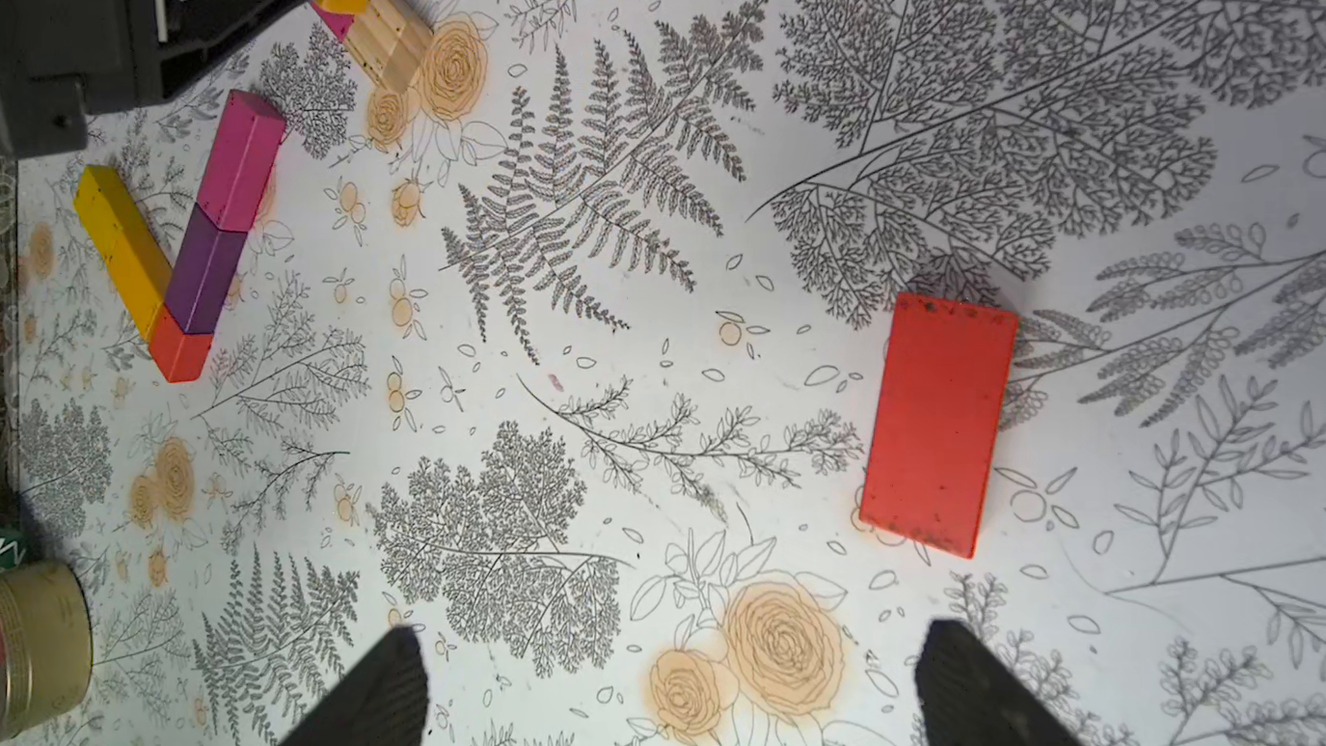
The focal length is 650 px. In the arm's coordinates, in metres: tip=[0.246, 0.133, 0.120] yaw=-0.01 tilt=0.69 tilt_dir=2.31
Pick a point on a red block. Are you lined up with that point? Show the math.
Red block: pixel (941, 424)
Going straight down, the gripper lands at: (854, 482)
Gap right in the image: about 0.026 m
Gap up in the image: about 0.020 m
Image right, in the arm's axes = (cos(yaw), sin(yaw)) = (cos(-0.01), sin(-0.01)) = (1.000, -0.010)
Image up, in the arm's axes = (-sin(yaw), cos(yaw)) = (0.010, 1.000)
Move = gap right * image right + gap up * image up = 0.026 * (1.000, -0.010) + 0.020 * (0.010, 1.000) = (0.026, 0.020) m
Goal = tip + move = (0.246, 0.133) + (0.026, 0.020) = (0.272, 0.153) m
Distance to move = sqrt(0.026^2 + 0.020^2) = 0.033 m
Lined up (within 0.02 m)? 0.033 >= 0.02, so no
